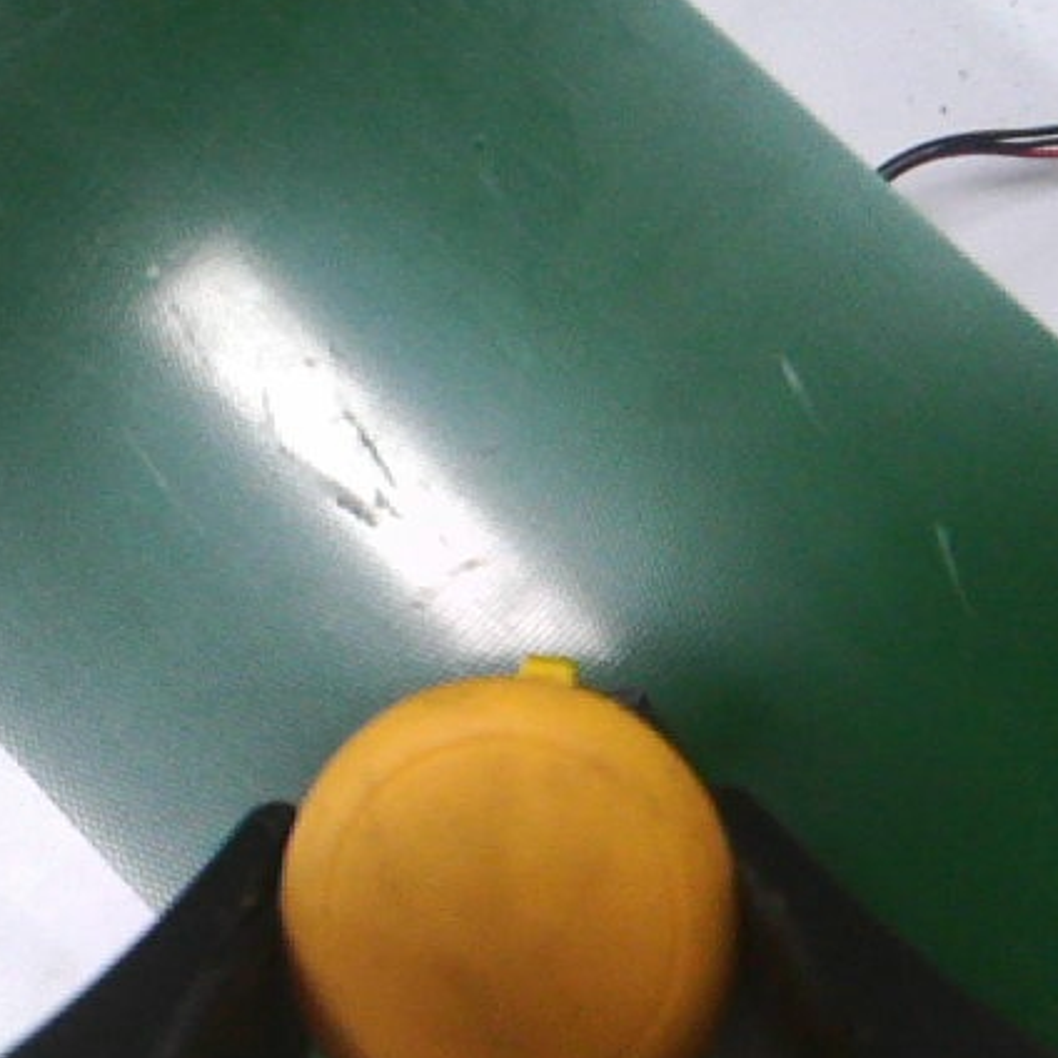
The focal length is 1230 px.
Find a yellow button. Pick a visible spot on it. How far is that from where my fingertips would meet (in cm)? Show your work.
Where the fingertips would meet: at (522, 894), depth ≈ 11.7 cm
Yellow button: at (512, 909), depth ≈ 9.3 cm
Forward = object depth − fingertip depth = 9.3 − 11.7 = -2.4 cm
Right of the fingertips ≈ -0.1 cm
Down from the fingertips ≈ -0.5 cm
Distance = √(forward² + right² + down²) = √((-2.4)² + (-0.1)² + (-0.5)²) = 2.5 cm
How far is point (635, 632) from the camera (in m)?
0.174
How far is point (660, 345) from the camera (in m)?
0.178
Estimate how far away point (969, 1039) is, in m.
0.074
